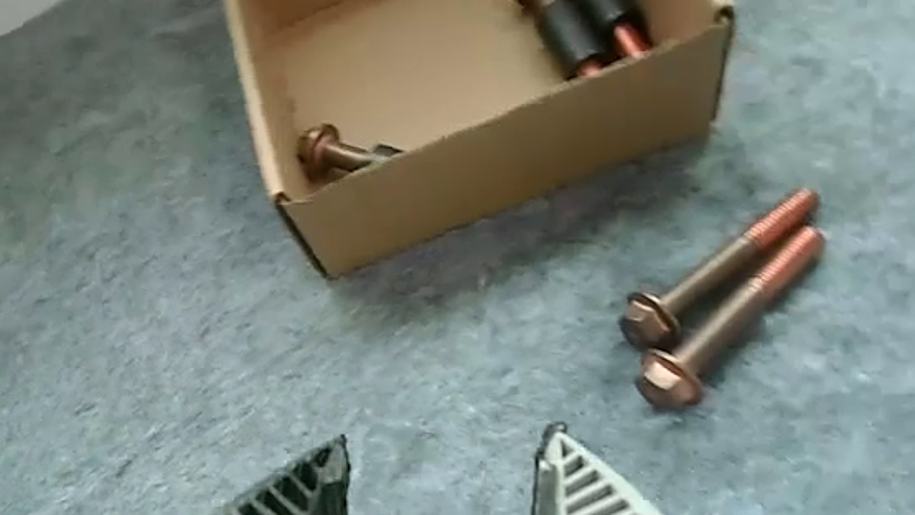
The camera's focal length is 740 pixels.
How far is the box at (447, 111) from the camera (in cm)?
25.4
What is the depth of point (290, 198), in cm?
24.2
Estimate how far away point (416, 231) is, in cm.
27.0
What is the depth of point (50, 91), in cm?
38.6
